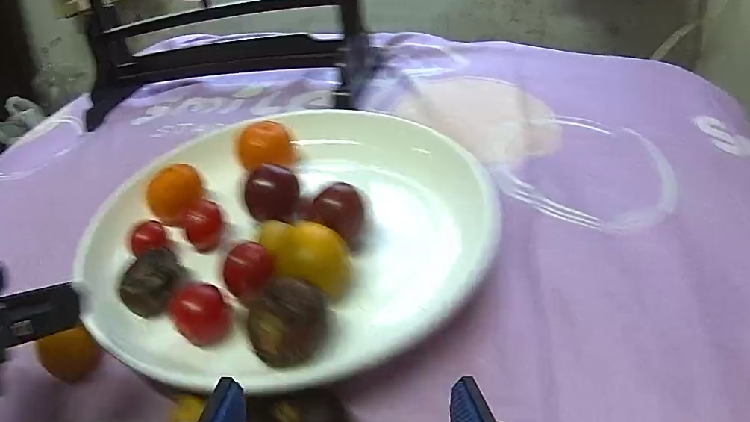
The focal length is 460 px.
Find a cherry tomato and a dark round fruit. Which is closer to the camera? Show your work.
Cherry tomato: at (198, 309), depth ~ 21.5 cm
Dark round fruit: at (269, 191), depth ~ 27.3 cm
Depths: 21.5 < 27.3
Answer: cherry tomato
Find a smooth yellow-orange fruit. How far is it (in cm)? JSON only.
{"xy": [70, 353], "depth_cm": 21.4}
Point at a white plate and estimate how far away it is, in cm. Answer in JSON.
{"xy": [430, 235], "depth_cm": 27.0}
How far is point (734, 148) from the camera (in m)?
0.302
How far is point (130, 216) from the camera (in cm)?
30.3
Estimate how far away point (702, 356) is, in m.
0.184
